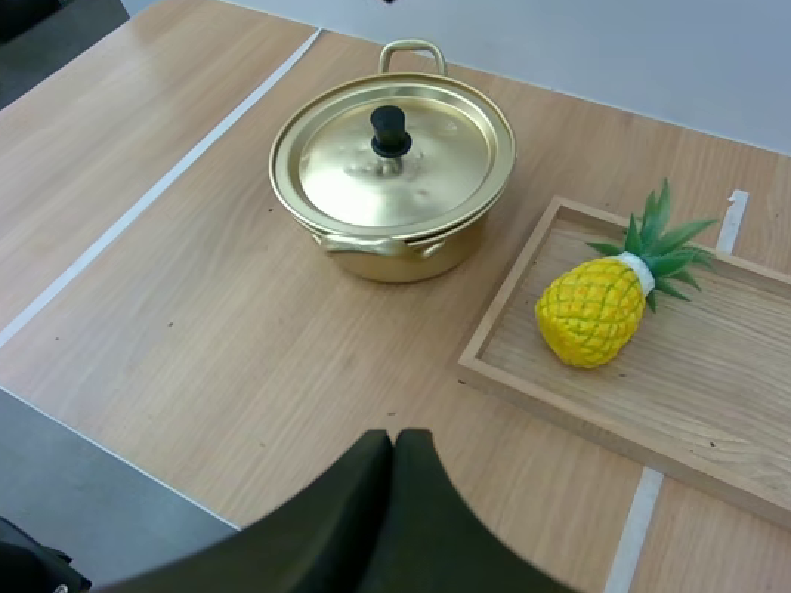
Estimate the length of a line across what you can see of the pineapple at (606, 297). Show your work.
True size ≈ 13.0 cm
Endpoints: (548, 345), (699, 221)
Size in pixels = √((699 − 548)² + (345 − 221)²) = 195 px
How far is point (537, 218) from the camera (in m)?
0.456
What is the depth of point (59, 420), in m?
0.374
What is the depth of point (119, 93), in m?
0.566
